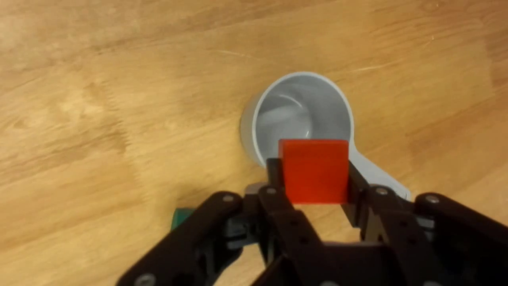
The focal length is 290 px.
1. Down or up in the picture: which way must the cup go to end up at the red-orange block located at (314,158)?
down
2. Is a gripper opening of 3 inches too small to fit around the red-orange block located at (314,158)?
No
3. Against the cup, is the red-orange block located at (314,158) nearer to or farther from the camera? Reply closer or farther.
closer
